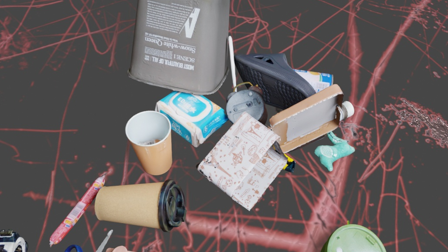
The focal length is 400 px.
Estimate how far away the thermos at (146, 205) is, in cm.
71.3
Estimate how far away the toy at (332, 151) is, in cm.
85.9
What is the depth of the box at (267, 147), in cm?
72.2
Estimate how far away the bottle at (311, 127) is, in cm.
87.9
